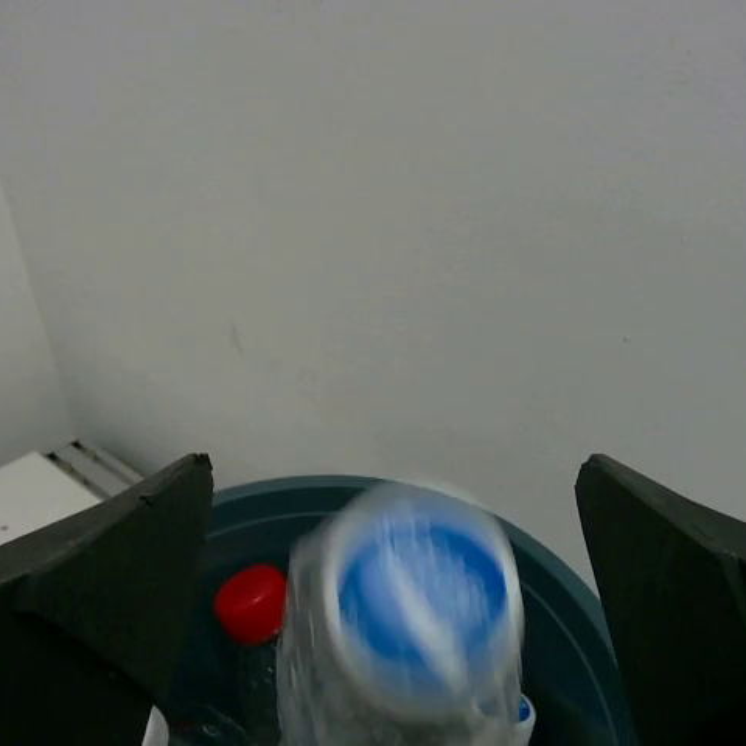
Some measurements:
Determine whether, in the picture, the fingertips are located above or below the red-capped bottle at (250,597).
Above.

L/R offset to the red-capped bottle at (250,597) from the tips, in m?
0.066 m left.

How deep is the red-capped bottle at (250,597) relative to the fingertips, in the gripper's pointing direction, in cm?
2.5 cm.

